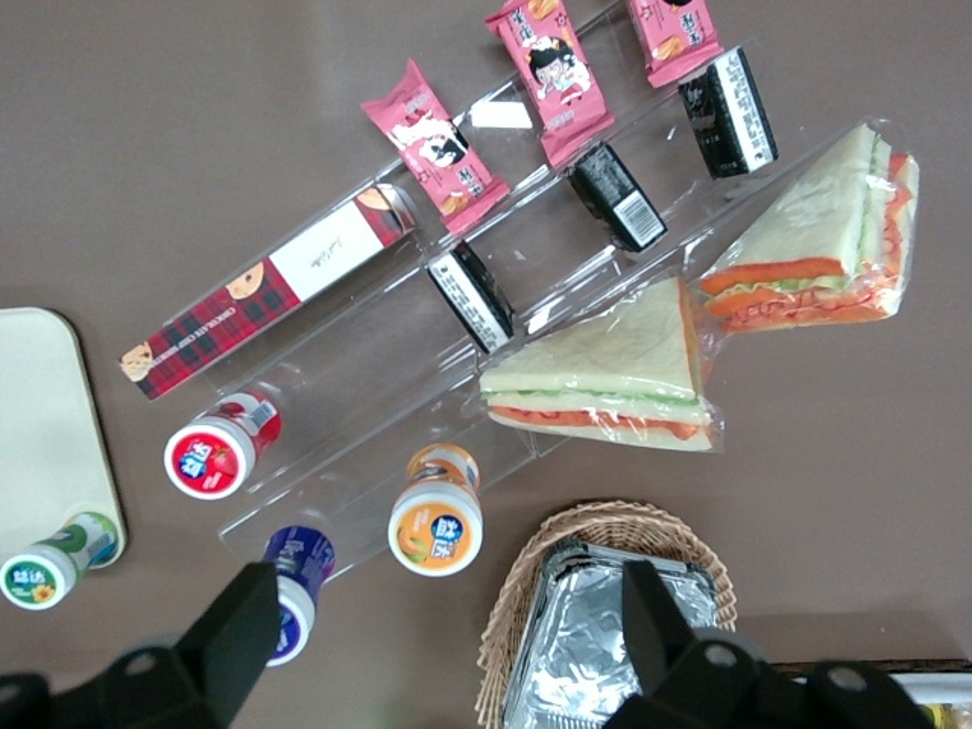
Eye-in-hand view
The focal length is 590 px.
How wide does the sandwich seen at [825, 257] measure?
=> 13.2 cm
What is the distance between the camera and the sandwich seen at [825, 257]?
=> 28.7 cm
